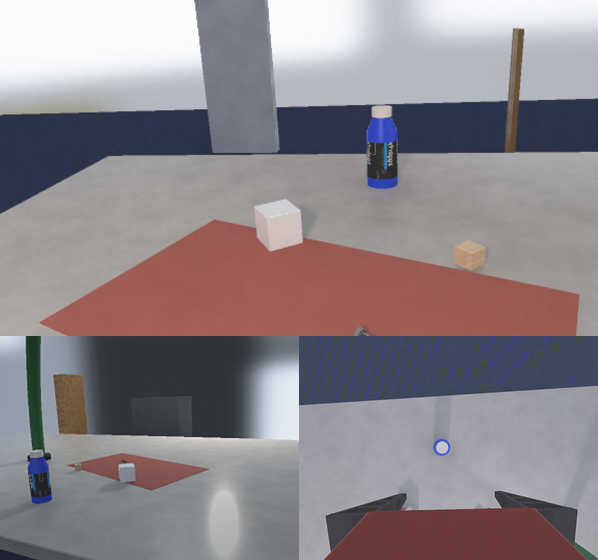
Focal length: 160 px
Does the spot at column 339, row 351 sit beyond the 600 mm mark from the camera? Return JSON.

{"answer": true}

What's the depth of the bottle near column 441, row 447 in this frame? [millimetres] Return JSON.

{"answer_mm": 397}

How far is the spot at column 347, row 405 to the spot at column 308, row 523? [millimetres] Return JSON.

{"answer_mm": 381}

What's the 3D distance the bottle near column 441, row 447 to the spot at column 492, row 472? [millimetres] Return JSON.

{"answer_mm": 228}

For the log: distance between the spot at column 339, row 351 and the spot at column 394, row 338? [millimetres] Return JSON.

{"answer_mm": 404}

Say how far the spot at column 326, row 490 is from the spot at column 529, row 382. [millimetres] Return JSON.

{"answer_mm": 1438}

